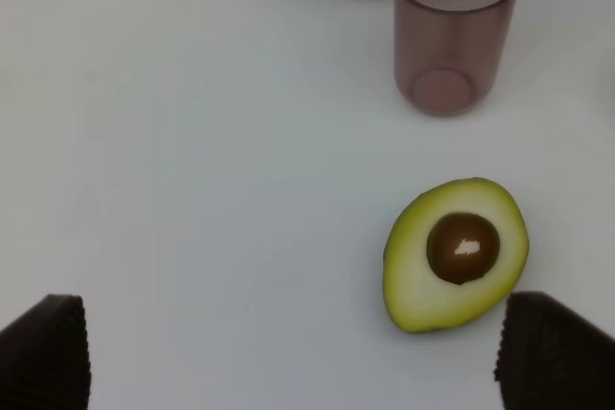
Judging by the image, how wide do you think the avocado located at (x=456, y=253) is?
about 7.4 centimeters
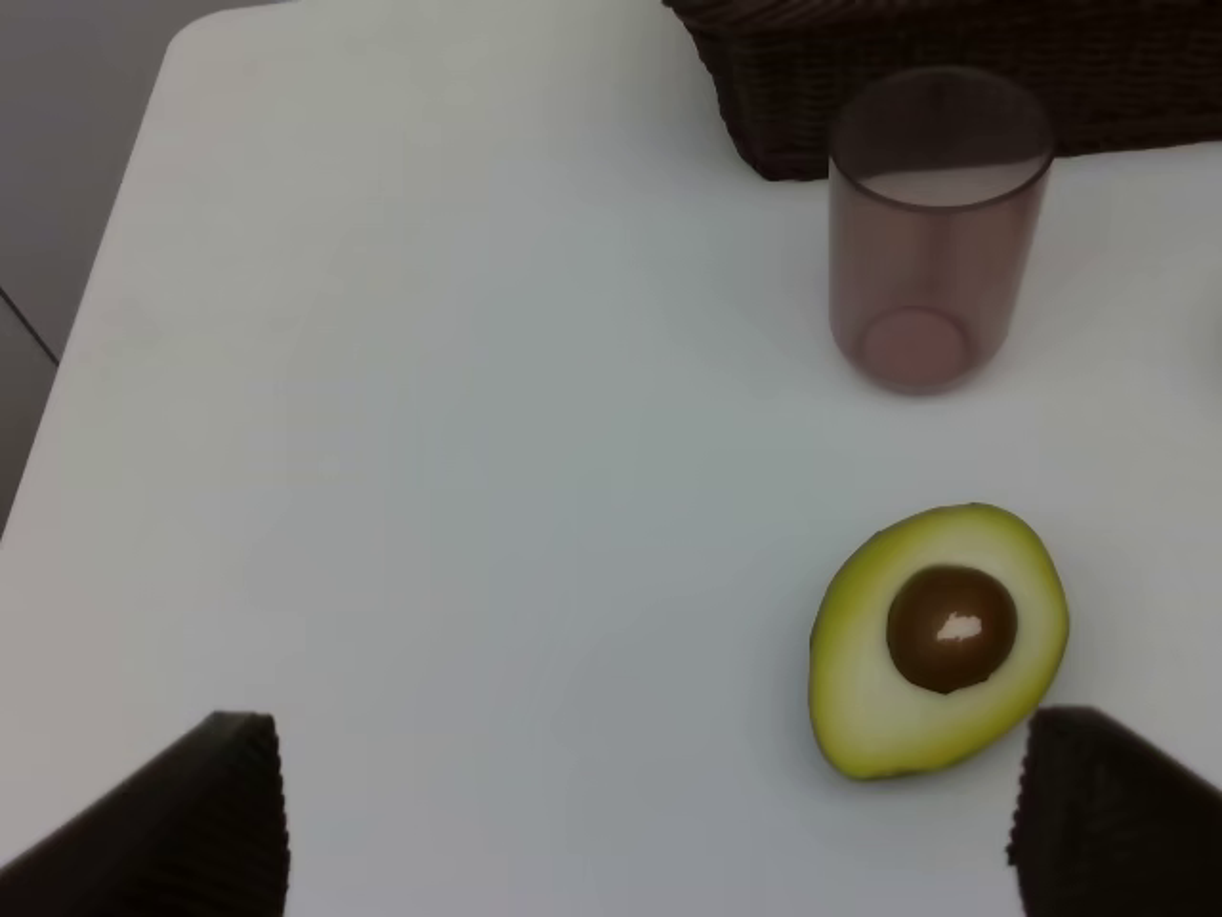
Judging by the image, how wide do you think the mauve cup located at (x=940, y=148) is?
about 5.6 centimeters
